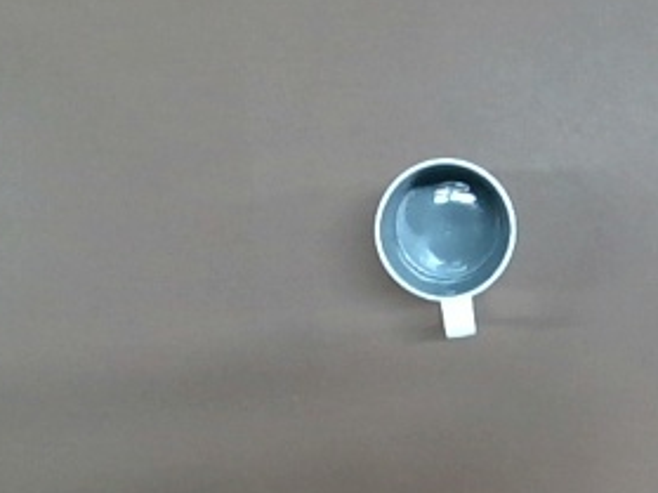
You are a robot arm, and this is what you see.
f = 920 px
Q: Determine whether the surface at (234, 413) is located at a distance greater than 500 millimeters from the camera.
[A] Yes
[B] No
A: [A] Yes
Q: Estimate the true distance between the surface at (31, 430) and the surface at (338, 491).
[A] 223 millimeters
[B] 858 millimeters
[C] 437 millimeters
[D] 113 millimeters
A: [A] 223 millimeters
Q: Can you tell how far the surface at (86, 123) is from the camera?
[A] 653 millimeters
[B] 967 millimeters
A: [A] 653 millimeters
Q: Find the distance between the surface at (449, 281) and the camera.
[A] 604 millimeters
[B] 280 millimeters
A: [A] 604 millimeters
